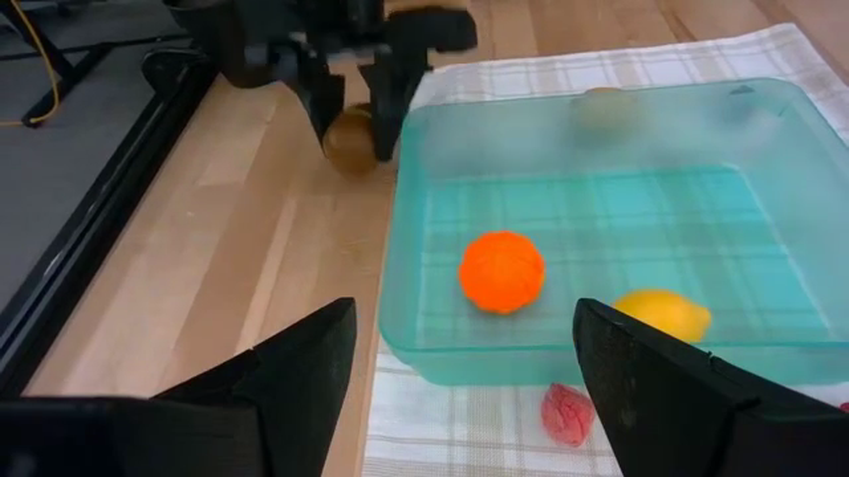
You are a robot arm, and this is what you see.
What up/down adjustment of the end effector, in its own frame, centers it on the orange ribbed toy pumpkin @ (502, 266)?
It's 4.4 cm down in the gripper's frame.
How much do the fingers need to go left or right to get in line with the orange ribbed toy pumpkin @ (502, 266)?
3.3 cm to the right.
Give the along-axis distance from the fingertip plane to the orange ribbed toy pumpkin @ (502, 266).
I'd say 13.7 cm.
